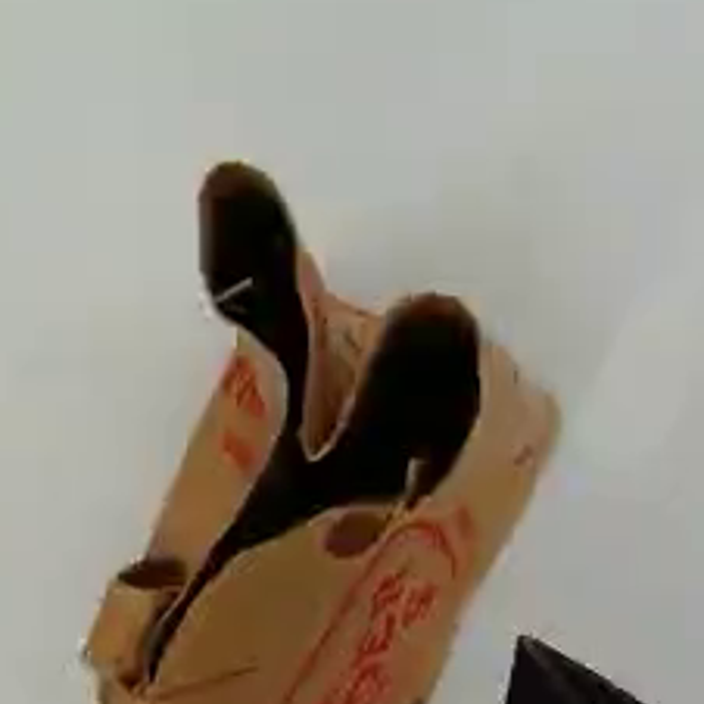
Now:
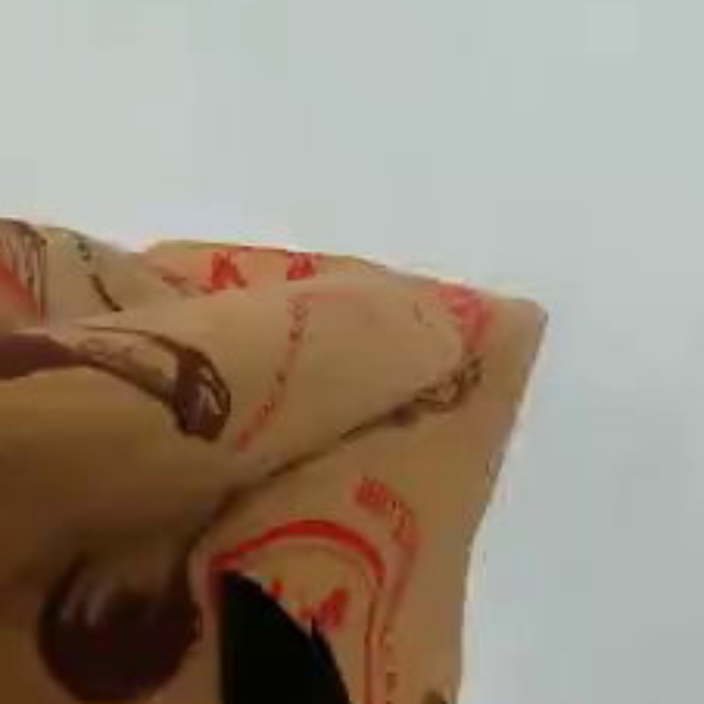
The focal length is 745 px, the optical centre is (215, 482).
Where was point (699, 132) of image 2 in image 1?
out of view
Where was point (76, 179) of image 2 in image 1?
out of view
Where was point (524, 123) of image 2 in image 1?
out of view
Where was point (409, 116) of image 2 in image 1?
out of view
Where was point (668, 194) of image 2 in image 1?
out of view
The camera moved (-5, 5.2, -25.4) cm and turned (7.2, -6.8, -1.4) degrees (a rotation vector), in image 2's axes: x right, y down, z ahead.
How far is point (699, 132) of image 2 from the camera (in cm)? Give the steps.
In image 1: out of view, so can't triangulate
Depth by eye ≈ 63.0 cm
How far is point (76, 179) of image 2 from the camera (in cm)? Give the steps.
In image 1: out of view, so can't triangulate
Depth by eye ≈ 82.2 cm
